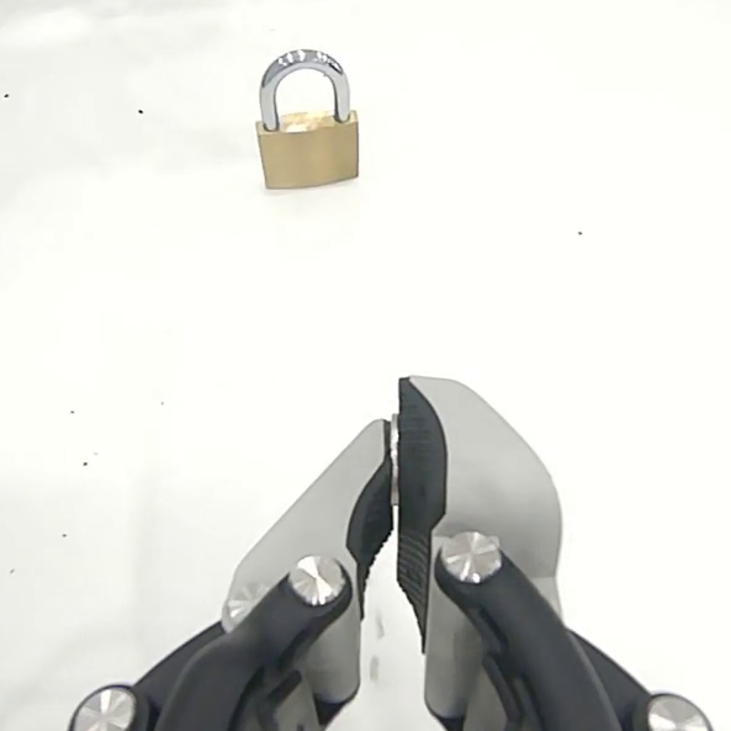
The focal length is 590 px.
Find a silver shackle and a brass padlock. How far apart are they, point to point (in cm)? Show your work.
Silver shackle: pixel (286, 62), depth ≈ 23.8 cm
Brass padlock: pixel (302, 148), depth ≈ 25.8 cm
Gap in the image plane ≈ 2.7 cm
Depth gap = 25.8 - 23.8 = 2.0 cm
Straight-line distance = sqrt(gap in the image plane^2 + depth gap^2) = sqrt(2.7^2 + 2.0^2) = 3.4 cm
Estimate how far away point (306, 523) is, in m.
0.10
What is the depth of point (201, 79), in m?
0.31
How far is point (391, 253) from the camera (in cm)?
26.1
